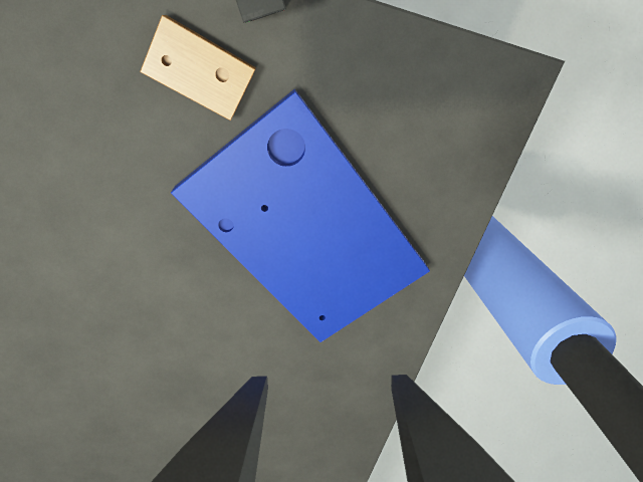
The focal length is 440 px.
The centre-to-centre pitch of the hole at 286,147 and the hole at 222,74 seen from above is 6.8 cm.
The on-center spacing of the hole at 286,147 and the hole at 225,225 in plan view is 8.2 cm.
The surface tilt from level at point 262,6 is 0 deg.
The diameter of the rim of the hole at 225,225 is 1.2 cm.
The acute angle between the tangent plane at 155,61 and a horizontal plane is 0 deg.
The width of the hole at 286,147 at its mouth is 2.9 cm.
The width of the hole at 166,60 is 0.7 cm.
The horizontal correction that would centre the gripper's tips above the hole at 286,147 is 2.0 cm.
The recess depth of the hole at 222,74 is 0.6 cm.
